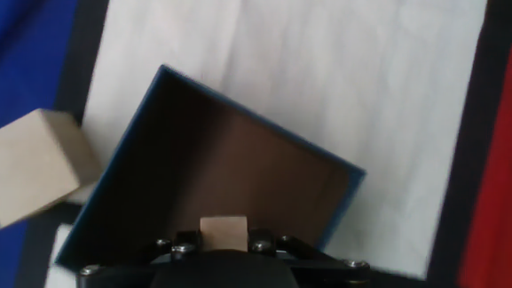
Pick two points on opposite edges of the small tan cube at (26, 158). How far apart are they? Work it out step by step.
Physical size ≈ 6.0 cm
Edges: (9, 124), (51, 205)
Size in the image = √((51 - 9)² + (205 - 124)²) = 91 px
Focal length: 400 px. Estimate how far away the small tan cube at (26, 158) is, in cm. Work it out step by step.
Distance = focal length × physical size / size in the image = 400 × 6.0 / 91 = 26.4 cm
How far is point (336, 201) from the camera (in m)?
0.28
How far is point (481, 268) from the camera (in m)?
0.33
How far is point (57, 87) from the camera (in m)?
0.33
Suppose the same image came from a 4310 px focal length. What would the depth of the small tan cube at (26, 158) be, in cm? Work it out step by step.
Distance = focal length × physical size / size in the image = 4310 × 6.0 / 91 = 284.2 cm
